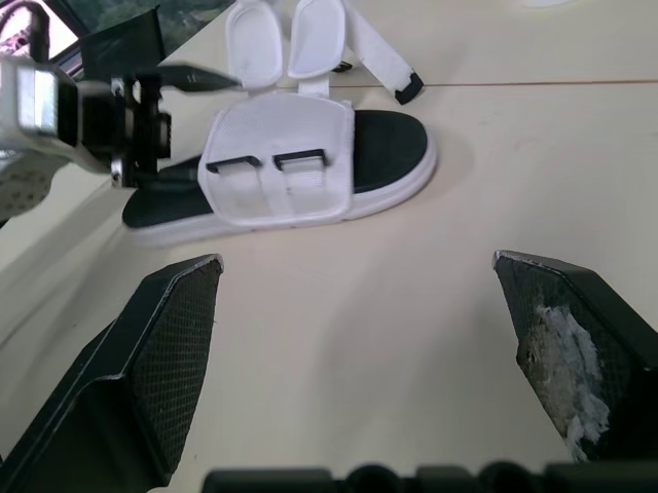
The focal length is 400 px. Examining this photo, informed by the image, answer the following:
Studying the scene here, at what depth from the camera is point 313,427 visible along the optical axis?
175 millimetres

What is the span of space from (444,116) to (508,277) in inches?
8.54

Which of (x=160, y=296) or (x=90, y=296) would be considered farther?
(x=90, y=296)

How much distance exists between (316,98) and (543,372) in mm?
243

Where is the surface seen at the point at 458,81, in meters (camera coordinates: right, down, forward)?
(0.099, -0.127, 0.306)

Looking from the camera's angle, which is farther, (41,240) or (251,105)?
(41,240)

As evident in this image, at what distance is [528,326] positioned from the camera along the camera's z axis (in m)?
0.084

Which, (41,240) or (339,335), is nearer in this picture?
(339,335)

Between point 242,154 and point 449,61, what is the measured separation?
20.1 centimetres

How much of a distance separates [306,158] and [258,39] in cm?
16.0

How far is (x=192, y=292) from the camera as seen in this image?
0.264ft

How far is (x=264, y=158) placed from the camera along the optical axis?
0.238 meters

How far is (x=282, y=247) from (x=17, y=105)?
0.166m

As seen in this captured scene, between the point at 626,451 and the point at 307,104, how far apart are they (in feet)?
0.833

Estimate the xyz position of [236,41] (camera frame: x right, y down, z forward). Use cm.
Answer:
(-7.6, -16.9, 32.8)

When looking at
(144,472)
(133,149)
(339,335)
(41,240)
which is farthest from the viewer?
(41,240)

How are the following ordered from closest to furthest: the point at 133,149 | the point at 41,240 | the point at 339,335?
the point at 339,335 < the point at 133,149 < the point at 41,240

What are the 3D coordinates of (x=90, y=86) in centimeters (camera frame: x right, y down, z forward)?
(-15.2, -10.2, 25.4)

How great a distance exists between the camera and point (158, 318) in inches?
2.63

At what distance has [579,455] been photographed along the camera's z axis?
70mm

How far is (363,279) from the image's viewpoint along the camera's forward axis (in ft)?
0.711

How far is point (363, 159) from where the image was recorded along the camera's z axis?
0.257 m

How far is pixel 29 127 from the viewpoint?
220mm
